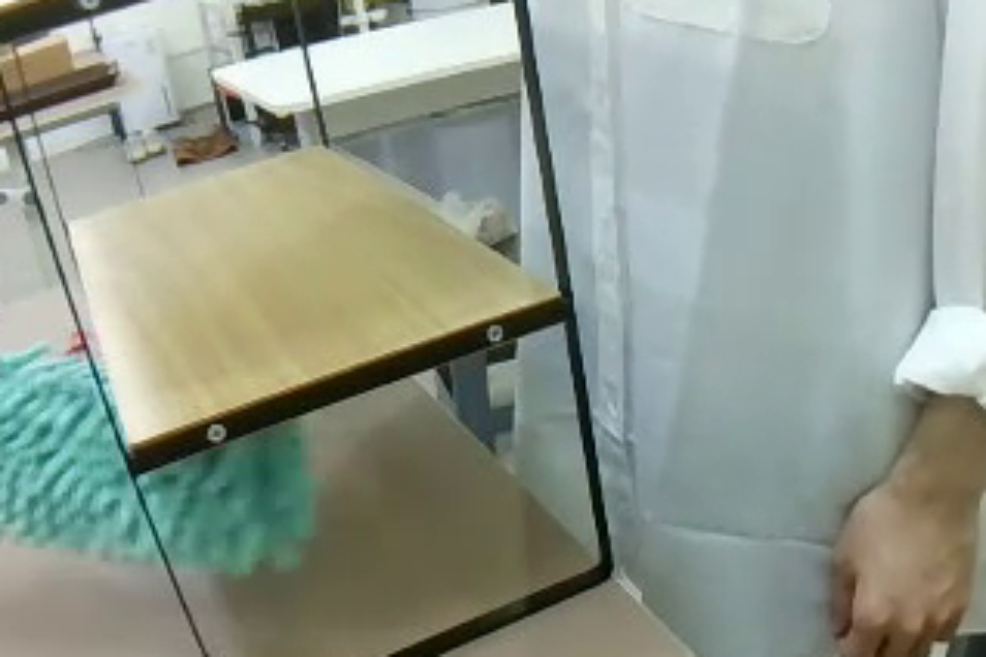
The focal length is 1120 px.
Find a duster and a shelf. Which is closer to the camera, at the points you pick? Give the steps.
Duster: at (20, 447), depth ≈ 52.7 cm
Shelf: at (280, 277), depth ≈ 58.2 cm
Compare the depths: 52.7 < 58.2
Closer: duster
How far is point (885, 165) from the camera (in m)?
0.536
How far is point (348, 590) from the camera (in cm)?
60.1
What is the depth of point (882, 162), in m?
0.536
